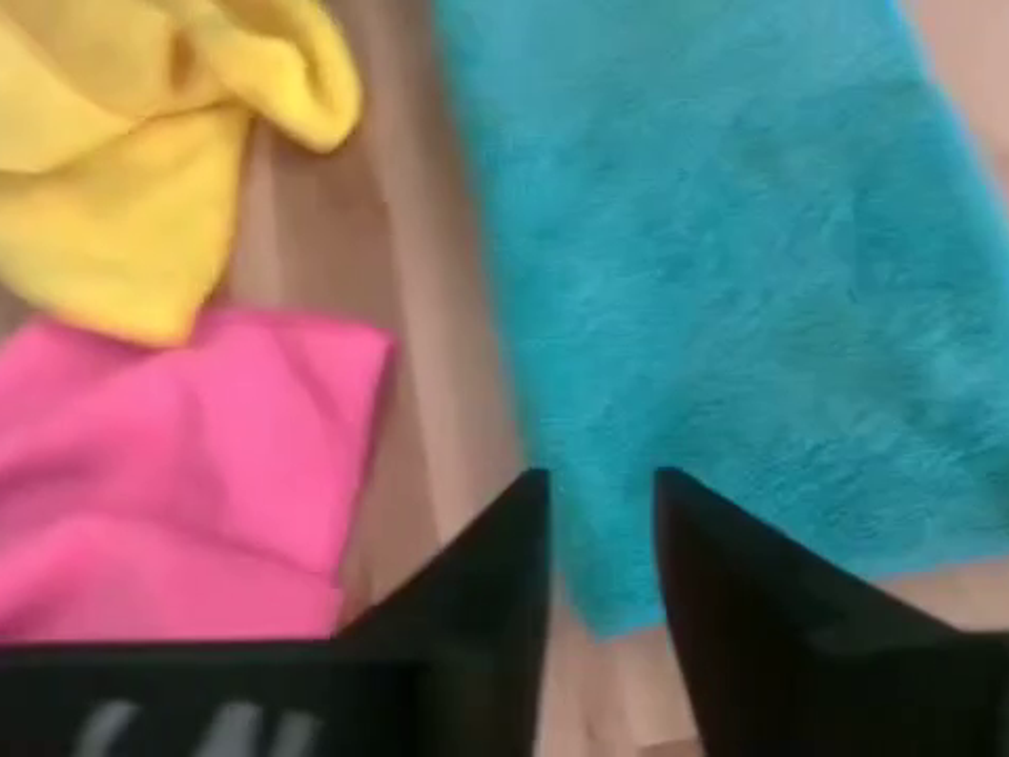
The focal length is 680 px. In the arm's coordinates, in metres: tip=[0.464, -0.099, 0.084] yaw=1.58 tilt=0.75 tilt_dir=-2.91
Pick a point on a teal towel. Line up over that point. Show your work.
Teal towel: at (772, 316)
Spot straight below the gripper: (637, 557)
Gap right in the picture ≈ 0.043 m
Gap up in the picture ≈ 0.068 m
Picture right, in the arm's axes = (cos(yaw), sin(yaw)) = (cos(1.58), sin(1.58)) = (-0.009, 1.000)
Picture up, in the arm's axes = (-sin(yaw), cos(yaw)) = (-1.000, -0.009)
Move = gap right × picture right + gap up × picture up = 0.043 × (-0.009, 1.000) + 0.068 × (-1.000, -0.009) = (-0.068, 0.042) m
New position = tip + move = (0.464, -0.099) + (-0.068, 0.042) = (0.396, -0.057) m
Distance to move = √((-0.068)² + 0.042²) = 0.080 m
Lined up before moving (within 0.02 m)? 0.080 ≥ 0.02, so no
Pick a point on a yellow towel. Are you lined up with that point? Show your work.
Yellow towel: at (57, 112)
Spot straight below the gripper: (637, 557)
Gap right in the picture ≈ -0.198 m
Gap up in the picture ≈ 0.154 m
Picture right, in the arm's axes = (cos(yaw), sin(yaw)) = (cos(1.58), sin(1.58)) = (-0.009, 1.000)
Picture up, in the arm's axes = (-sin(yaw), cos(yaw)) = (-1.000, -0.009)
Move = gap right × picture right + gap up × picture up = -0.198 × (-0.009, 1.000) + 0.154 × (-1.000, -0.009) = (-0.152, -0.199) m
New position = tip + move = (0.464, -0.099) + (-0.152, -0.199) = (0.312, -0.298) m
Distance to move = √((-0.152)² + (-0.199)²) = 0.250 m
Lined up (within 0.02 m)? 0.250 ≥ 0.02, so no
